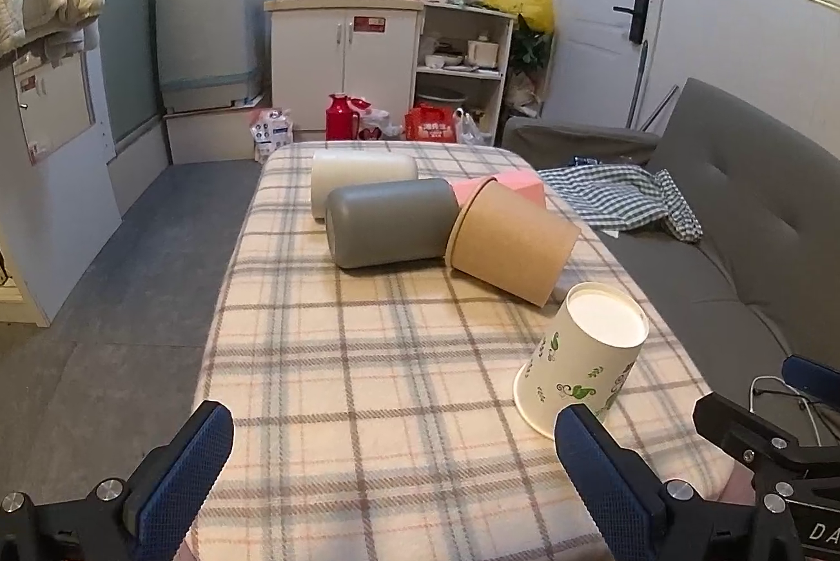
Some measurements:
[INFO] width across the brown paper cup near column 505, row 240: 88 millimetres
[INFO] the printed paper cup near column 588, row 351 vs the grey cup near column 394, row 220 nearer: the printed paper cup
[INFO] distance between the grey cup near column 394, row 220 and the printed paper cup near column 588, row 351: 180 millimetres
